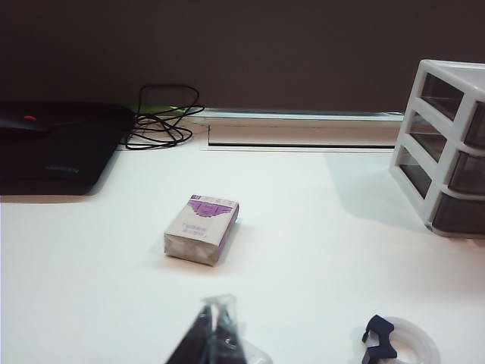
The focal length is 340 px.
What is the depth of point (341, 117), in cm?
67.2
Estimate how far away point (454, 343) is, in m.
0.270
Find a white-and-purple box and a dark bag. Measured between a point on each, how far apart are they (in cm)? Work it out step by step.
White-and-purple box: pixel (202, 228), depth ≈ 33.4 cm
Dark bag: pixel (54, 148), depth ≈ 46.0 cm
Difference in the image plane ≈ 23.2 cm
Depth difference = 46.0 - 33.4 = 12.6 cm
Distance = √(difference in the image plane² + depth difference²) = √(23.2² + 12.6²) = 26.4 cm
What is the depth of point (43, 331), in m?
0.260
